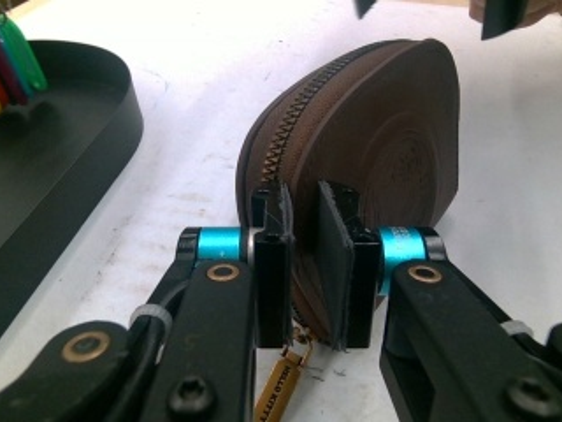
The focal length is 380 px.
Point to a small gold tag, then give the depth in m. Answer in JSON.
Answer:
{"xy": [280, 389], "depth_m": 0.134}

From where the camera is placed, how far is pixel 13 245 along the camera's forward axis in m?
0.145

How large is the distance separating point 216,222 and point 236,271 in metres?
0.122

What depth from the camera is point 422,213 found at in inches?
5.76

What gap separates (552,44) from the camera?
0.320 meters

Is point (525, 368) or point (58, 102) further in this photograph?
point (58, 102)

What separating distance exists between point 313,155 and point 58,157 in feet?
0.613

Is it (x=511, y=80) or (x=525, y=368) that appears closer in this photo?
(x=525, y=368)

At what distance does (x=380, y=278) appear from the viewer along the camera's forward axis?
0.078 m

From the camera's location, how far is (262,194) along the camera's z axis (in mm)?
90

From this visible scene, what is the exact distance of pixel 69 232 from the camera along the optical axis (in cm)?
17.6

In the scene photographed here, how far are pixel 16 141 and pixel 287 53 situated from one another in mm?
203

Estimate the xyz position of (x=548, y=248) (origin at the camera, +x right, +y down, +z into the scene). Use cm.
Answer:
(12.3, 1.7, 17.8)

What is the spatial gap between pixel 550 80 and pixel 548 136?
7.4 cm

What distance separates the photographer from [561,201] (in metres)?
0.199

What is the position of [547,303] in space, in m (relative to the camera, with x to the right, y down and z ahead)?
(0.109, 0.038, 0.159)

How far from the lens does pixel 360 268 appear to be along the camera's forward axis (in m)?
0.076

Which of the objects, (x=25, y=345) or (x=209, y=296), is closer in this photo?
(x=209, y=296)
